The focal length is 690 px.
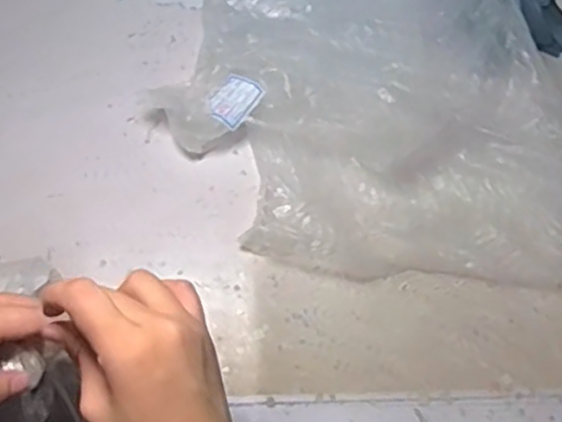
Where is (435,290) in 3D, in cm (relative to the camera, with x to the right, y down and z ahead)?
(14.7, 7.5, 67.3)

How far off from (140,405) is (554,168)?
17.58 inches

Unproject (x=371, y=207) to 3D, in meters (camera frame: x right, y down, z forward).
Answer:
(0.089, -0.003, 0.694)

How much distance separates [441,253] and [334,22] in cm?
24.0

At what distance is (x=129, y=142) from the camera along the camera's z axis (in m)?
0.700

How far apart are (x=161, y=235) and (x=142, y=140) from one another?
0.352 feet

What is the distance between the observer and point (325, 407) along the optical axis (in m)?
0.622

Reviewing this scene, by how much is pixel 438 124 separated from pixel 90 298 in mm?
424

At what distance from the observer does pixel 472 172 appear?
69.4 cm

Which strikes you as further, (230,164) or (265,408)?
(230,164)

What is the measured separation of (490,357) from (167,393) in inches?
15.25

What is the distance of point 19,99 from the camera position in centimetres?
70.7

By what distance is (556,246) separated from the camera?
0.641 metres

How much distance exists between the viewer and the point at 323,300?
2.157 feet

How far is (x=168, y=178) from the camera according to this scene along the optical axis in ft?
2.254

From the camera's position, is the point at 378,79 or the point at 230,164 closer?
the point at 378,79

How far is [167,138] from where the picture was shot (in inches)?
27.75

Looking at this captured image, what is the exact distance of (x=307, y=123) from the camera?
64.9cm

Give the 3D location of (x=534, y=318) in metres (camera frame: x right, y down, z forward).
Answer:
(0.237, 0.101, 0.670)

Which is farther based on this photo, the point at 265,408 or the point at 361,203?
the point at 361,203

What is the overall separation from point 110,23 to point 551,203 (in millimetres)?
490
